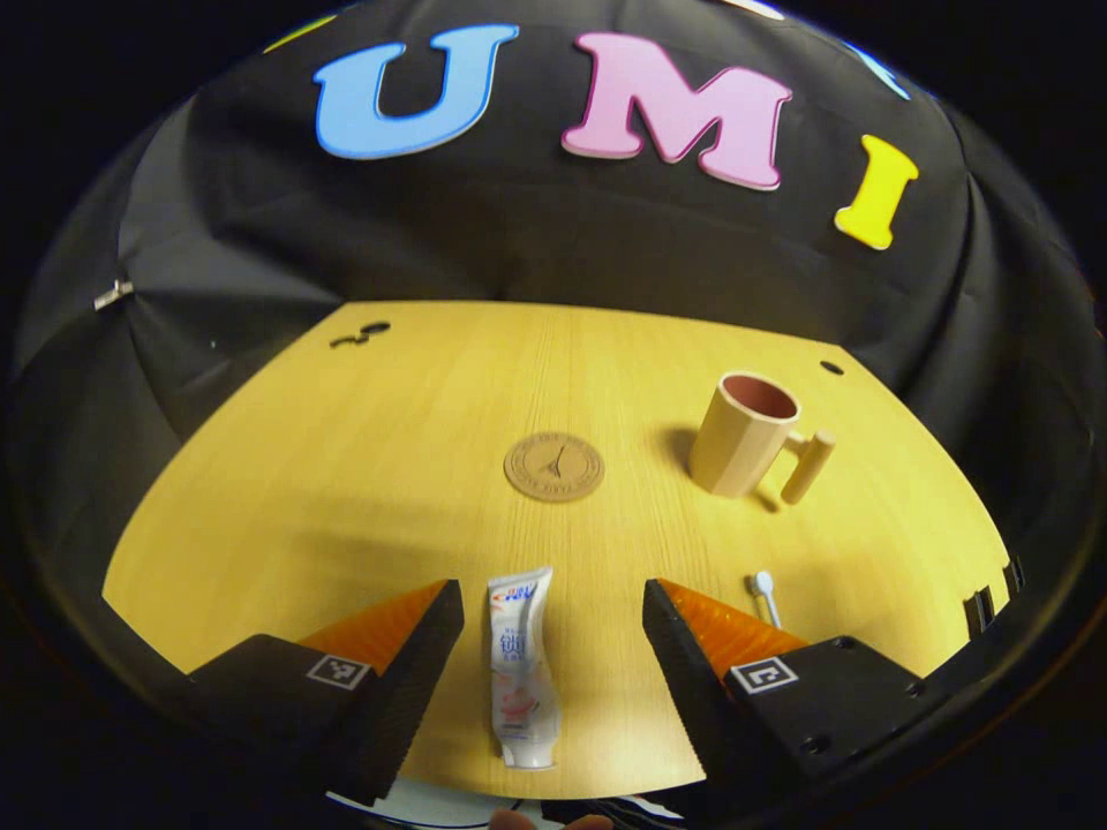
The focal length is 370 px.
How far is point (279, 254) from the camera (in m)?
0.45
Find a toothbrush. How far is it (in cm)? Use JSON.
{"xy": [766, 590], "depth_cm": 22.9}
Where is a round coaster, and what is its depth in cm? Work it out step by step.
Location: (554, 466)
Endpoints: (503, 468), (604, 468)
Span in pixels = 604 - 503 = 101 px
Actual span ≈ 9.6 cm
Depth = focal length × actual span / span in pixels = 370 × 9.6 / 101 = 35.2 cm
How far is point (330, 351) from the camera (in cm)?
47.7
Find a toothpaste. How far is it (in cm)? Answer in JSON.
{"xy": [521, 664], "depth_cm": 17.6}
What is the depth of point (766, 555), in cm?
27.4
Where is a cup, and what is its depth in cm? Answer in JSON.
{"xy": [748, 435], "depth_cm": 27.1}
